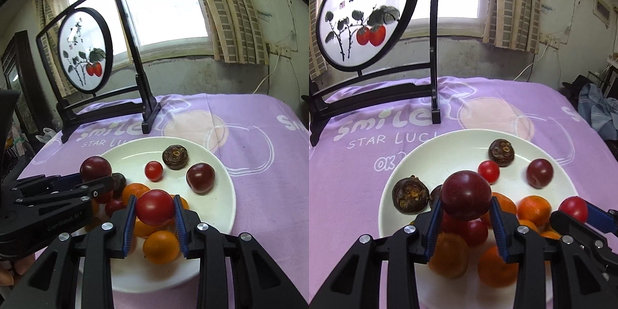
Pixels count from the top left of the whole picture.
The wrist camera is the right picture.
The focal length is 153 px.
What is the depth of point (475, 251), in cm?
15.0
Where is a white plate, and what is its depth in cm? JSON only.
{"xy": [442, 154], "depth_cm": 22.0}
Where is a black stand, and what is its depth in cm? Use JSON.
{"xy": [373, 99], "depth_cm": 29.0}
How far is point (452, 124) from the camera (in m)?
0.296
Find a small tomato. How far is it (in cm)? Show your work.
Pixel: (488, 171)
Opposite edges: (481, 162), (498, 178)
Apparent size = sqrt((498 - 481)^2 + (178 - 162)^2) = 23 px
Actual size ≈ 3.1 cm
Depth = focal length * actual size / apparent size = 153 * 3.1 / 23 = 20.6 cm
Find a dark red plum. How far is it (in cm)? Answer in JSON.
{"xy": [465, 193], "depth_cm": 9.8}
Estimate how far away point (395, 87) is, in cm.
28.9
